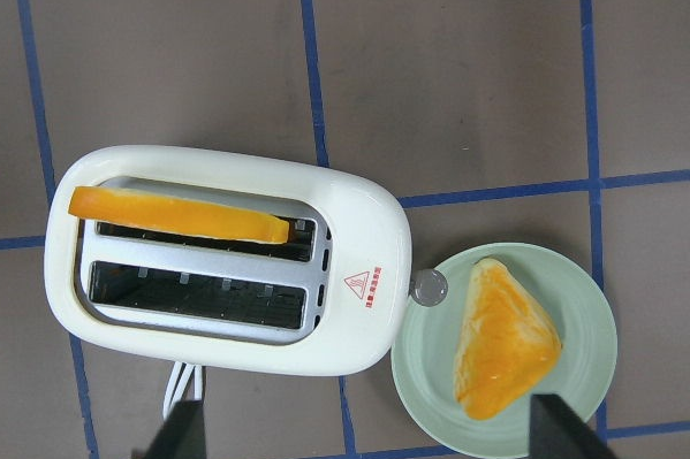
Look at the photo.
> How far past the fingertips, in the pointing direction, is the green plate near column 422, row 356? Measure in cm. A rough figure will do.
32 cm
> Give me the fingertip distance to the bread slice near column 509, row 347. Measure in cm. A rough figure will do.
32 cm
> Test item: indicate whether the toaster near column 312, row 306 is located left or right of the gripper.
Left
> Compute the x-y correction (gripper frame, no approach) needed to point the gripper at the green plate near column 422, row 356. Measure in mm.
Right 77 mm, down 107 mm
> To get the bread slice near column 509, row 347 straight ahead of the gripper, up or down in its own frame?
Down
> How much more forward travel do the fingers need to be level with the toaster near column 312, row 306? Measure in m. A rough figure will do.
0.16 m
